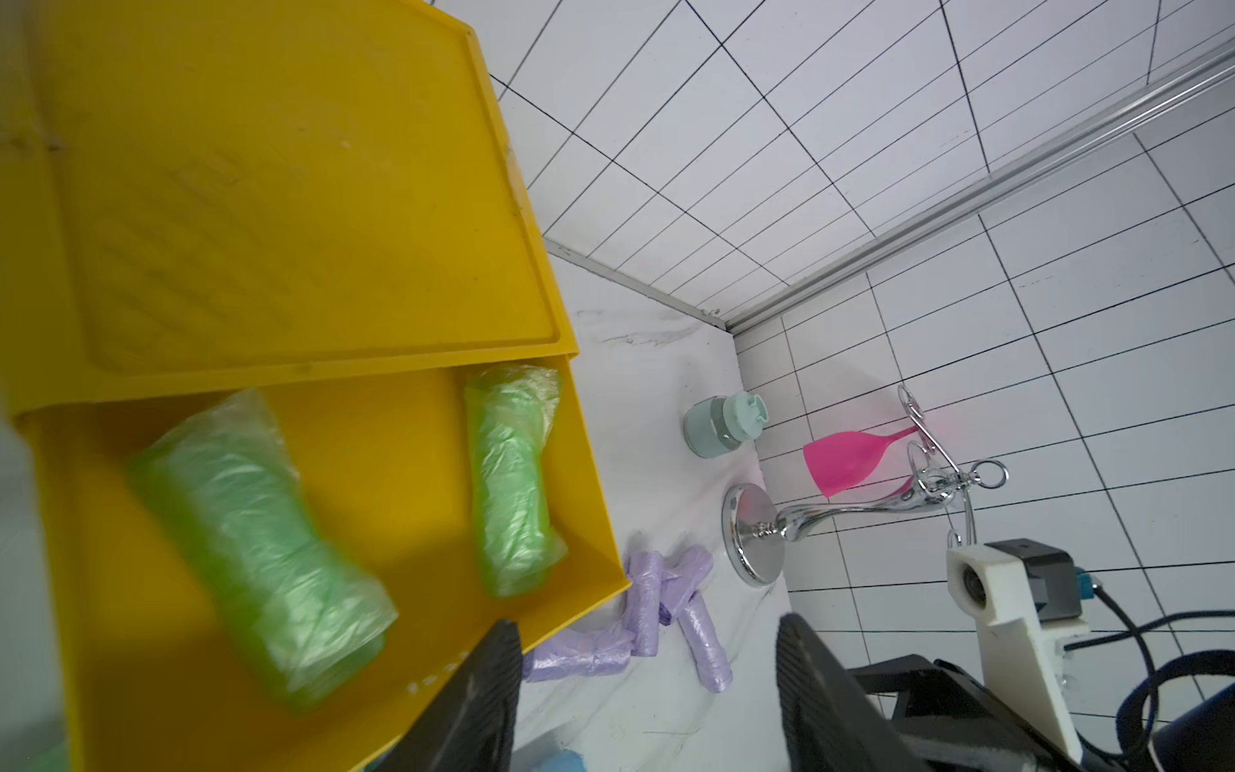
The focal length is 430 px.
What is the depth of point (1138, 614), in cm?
47.5
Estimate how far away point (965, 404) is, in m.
0.615
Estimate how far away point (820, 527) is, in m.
0.727
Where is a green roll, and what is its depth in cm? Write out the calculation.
Position in the image: (306, 612)
Edges: (183, 422), (351, 677)
Span in the image = sqrt((351 - 183)^2 + (677 - 422)^2) = 305 px
True span ≈ 10.4 cm
Depth = focal length * true span / span in the image = 430 * 10.4 / 305 = 14.7 cm
